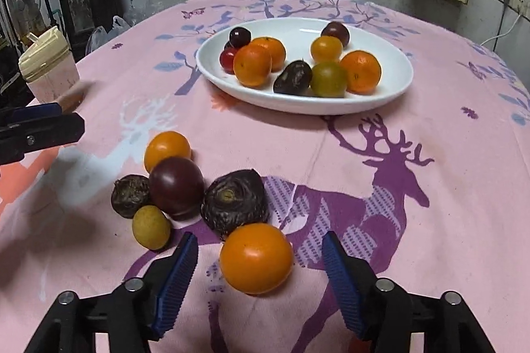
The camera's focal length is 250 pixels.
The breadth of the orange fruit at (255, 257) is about 0.04 m.
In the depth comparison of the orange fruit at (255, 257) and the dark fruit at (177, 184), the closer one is the orange fruit.
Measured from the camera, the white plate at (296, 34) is 0.33 m away.
